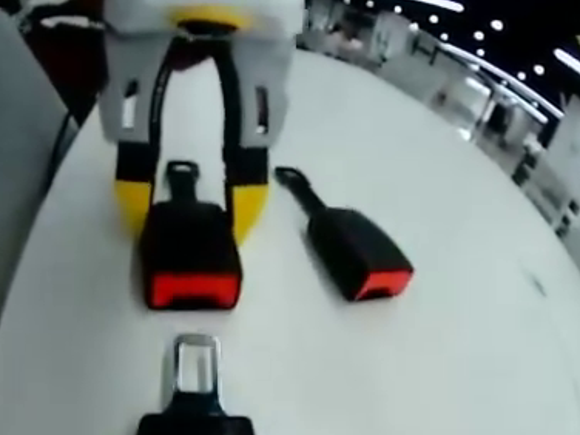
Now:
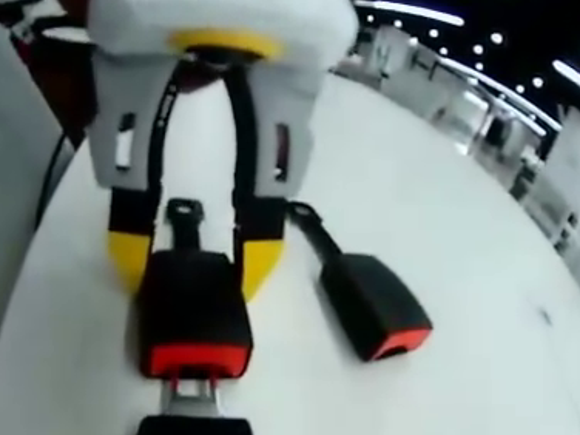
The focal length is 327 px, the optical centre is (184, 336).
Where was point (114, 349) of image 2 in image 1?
[120, 286]
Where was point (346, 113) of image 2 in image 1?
[341, 92]
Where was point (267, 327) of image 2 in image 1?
[257, 269]
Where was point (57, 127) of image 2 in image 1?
[63, 107]
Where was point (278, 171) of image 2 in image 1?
[261, 129]
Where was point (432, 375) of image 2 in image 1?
[417, 321]
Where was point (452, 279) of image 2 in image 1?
[439, 241]
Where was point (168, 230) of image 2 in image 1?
[167, 185]
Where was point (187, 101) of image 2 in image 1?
[181, 78]
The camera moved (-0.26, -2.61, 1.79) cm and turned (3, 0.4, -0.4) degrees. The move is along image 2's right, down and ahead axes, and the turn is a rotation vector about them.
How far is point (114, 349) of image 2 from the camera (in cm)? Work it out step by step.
Match in image 1: (120, 286)
Lens distortion: small
Corrected for the turn = (120, 286) rotated by (-3, -0.4, 0.4) degrees = (118, 303)
Parallax in y = 303 − 349 = -46 px
Pixels from centre = 303 − 336 = -33 px
Depth = (focal length × move down − pixels from centre × move ahead) / parallax = (327 × (-2.61) − (-33) × 1.79) / (-46) = (-853.47 − (-59.07)) / (-46) = -794.4 / (-46) = 17.3 cm
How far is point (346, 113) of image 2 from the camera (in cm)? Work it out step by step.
Match in image 1: (341, 92)
Lens distortion: too large to triangulate
Estimated depth ≈ 53.5 cm
